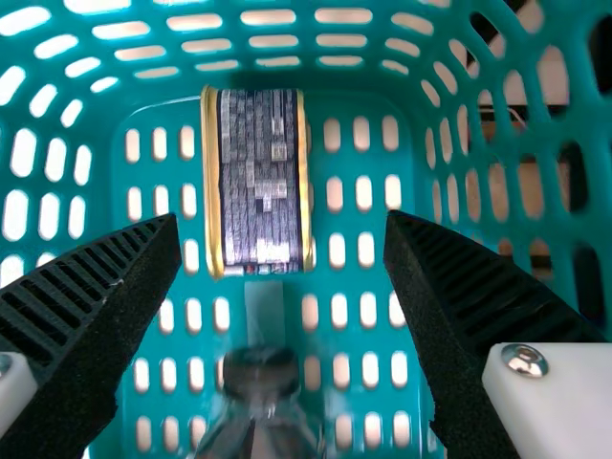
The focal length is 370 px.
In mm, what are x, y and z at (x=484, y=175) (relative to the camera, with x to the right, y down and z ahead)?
(79, -21, 164)

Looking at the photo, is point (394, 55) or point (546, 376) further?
point (394, 55)

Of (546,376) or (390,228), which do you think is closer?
(546,376)

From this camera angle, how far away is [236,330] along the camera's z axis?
9.21 inches

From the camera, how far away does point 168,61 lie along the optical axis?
0.203m

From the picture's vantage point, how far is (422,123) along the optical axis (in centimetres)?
21.7

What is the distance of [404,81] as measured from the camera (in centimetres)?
21.1

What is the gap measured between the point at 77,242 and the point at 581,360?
235mm

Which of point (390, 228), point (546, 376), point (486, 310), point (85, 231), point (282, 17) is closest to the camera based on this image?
point (546, 376)

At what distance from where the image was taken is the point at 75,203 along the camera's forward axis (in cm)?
21.5

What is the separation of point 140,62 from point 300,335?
0.182 meters

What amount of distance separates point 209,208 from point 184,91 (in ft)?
0.308

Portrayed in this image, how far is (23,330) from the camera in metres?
0.077

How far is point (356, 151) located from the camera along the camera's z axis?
0.231 metres

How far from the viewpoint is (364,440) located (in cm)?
23.1

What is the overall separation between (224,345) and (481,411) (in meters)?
0.190

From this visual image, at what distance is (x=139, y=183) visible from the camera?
0.237 m

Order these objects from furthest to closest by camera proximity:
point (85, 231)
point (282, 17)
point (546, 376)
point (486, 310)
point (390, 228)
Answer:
point (85, 231), point (282, 17), point (390, 228), point (486, 310), point (546, 376)

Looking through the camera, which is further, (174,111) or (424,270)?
(174,111)

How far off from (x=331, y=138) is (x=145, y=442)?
227 millimetres

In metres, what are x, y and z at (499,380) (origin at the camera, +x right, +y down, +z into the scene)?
(0.034, 0.028, 0.065)

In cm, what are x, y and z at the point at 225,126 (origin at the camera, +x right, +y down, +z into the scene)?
(-4.0, -4.8, 18.5)
